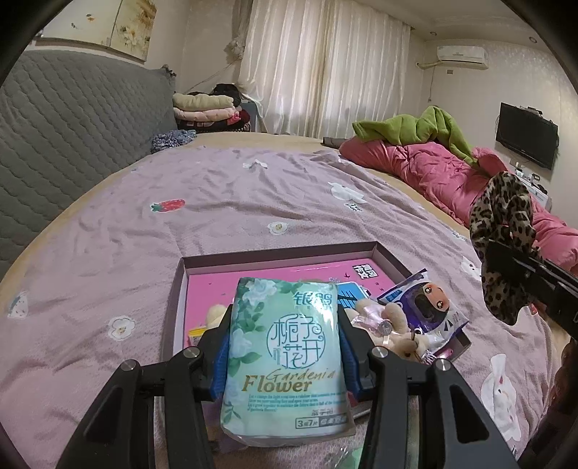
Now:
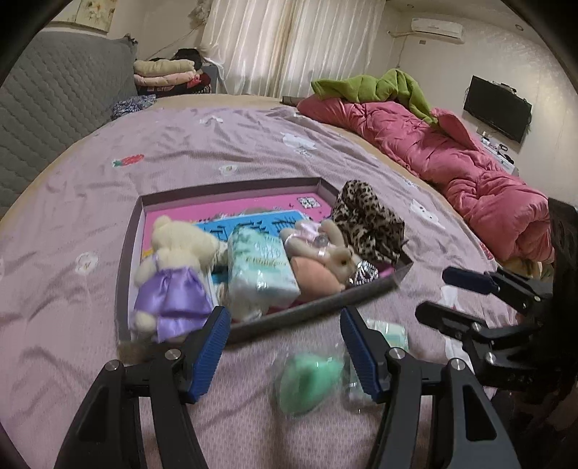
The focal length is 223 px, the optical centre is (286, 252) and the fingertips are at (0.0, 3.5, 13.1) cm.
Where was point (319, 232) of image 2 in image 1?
[383, 317]
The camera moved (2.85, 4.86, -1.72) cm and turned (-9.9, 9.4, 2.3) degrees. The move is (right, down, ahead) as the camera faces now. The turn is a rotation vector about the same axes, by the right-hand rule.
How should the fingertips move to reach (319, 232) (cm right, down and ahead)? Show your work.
Same point in image 1: (383, 317)
Lens distortion: too large to triangulate
Depth ~ 24.8 cm
Right of the camera = (x - centre x) * depth / focal length = (319 - 286) * 24.8 / 223 = 3.7 cm
Down from the camera = (y - centre y) * depth / focal length = (232 - 252) * 24.8 / 223 = -2.2 cm
Offset = (right, down, depth) - fingertips = (3.7, -2.2, 24.8) - (0.0, 3.5, 13.1) = (3.7, -5.7, 11.7) cm
Between the fingers? no
